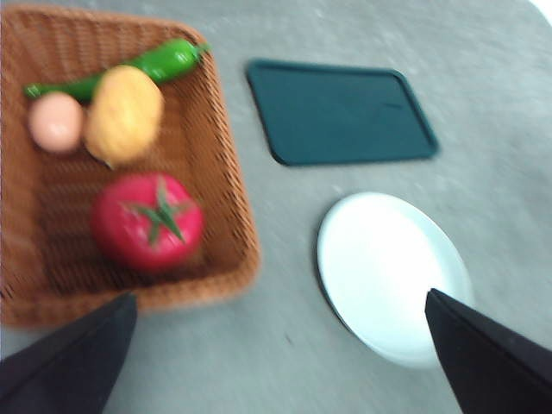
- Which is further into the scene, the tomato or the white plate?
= white plate
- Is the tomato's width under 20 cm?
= yep
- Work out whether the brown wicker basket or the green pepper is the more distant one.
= green pepper
